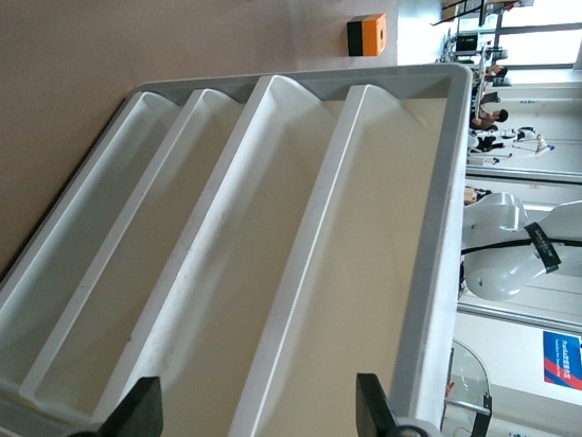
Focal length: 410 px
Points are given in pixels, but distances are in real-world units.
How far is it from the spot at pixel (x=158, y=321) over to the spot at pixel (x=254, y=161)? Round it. 5in
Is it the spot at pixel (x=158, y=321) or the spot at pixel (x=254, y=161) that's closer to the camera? The spot at pixel (x=158, y=321)
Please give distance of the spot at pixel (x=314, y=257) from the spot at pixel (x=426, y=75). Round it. 6in
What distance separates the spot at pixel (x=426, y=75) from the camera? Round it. 11in
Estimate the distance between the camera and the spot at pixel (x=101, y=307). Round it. 10in
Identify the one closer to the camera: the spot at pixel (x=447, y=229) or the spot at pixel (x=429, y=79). The spot at pixel (x=447, y=229)
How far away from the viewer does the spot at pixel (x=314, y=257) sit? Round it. 9in
